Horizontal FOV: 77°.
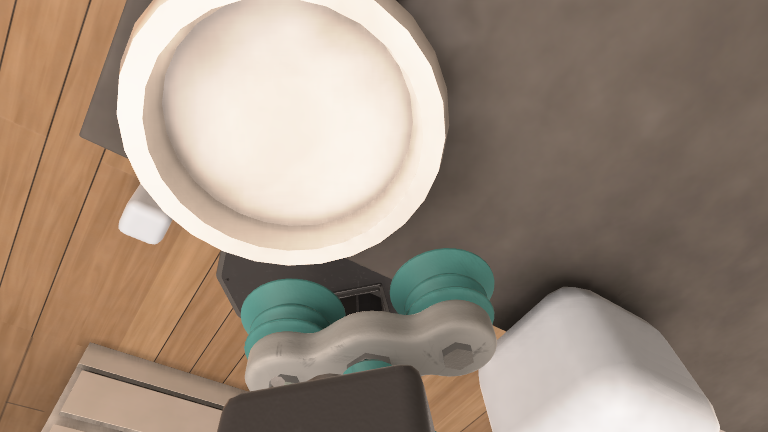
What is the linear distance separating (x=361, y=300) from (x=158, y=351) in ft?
3.033

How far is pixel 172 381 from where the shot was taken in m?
1.722

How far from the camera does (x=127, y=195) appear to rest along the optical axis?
1.340 meters

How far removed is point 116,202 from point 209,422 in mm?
846

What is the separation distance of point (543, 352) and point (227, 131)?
0.869ft

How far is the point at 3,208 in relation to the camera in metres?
1.336

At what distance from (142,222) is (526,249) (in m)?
1.074

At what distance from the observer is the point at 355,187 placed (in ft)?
0.990

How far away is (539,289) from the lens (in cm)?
39.5

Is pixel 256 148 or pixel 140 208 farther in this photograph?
pixel 140 208

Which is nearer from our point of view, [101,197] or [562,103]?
[562,103]

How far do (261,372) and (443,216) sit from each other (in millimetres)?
233

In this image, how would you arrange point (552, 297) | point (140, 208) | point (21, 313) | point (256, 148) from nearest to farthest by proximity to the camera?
point (256, 148), point (552, 297), point (140, 208), point (21, 313)

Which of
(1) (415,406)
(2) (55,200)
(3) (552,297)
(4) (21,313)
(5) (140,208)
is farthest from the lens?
(4) (21,313)

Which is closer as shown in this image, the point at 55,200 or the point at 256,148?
the point at 256,148

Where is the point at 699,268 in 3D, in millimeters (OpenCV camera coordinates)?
(258, 43, 394)

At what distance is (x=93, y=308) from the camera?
61.79 inches

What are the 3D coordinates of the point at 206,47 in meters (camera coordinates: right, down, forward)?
(-0.091, -0.087, 0.247)

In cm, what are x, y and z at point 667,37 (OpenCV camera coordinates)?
(16.7, -10.5, 28.3)

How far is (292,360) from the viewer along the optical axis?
128 millimetres

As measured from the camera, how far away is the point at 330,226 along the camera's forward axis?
0.311m

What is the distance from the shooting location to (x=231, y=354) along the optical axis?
1.743m

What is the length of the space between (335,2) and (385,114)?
0.073 meters
